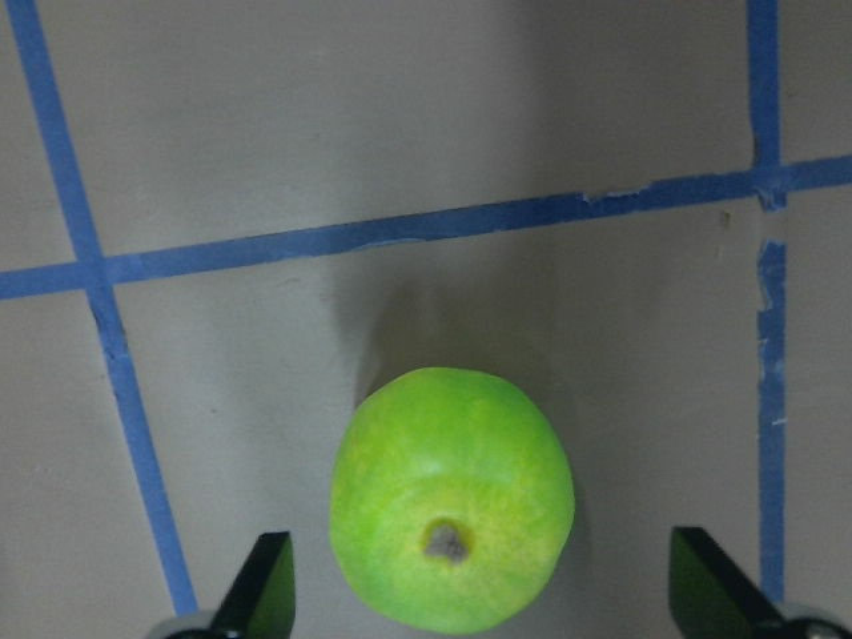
- How far is the apple from my fingertips? (in cm) Return JSON.
- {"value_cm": 1.3}
